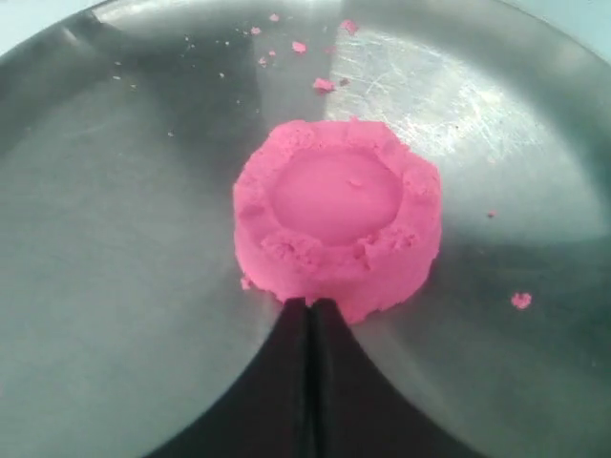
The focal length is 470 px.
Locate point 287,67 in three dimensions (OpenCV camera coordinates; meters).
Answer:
(-0.007, -0.061, 0.207)

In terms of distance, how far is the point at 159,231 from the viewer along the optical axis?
0.162 m

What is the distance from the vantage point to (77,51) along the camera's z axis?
0.675ft

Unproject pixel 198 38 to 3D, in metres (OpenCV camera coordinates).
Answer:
(-0.049, -0.078, 0.218)

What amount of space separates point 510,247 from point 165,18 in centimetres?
17.8

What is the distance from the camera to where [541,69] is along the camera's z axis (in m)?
0.180

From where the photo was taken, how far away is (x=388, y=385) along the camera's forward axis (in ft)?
0.256

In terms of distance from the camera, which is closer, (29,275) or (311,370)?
(311,370)

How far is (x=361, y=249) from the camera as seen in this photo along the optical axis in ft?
0.415

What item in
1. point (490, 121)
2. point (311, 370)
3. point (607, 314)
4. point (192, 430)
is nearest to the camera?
point (192, 430)

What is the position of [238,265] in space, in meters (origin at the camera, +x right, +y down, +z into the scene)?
(-0.021, 0.019, 0.151)

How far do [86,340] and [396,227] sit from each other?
98 mm

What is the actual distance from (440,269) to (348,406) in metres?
0.080

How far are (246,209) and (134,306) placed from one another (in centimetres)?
4.8

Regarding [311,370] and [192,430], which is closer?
[192,430]

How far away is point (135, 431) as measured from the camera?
127mm

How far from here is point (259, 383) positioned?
0.078 m

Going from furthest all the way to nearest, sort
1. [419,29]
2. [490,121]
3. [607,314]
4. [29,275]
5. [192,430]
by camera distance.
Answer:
[419,29] > [490,121] > [29,275] > [607,314] > [192,430]

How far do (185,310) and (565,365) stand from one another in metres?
0.106

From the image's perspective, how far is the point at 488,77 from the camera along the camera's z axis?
190mm

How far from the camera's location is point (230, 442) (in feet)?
0.201

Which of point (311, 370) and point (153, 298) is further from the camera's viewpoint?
point (153, 298)

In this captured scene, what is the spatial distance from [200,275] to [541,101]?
0.454ft
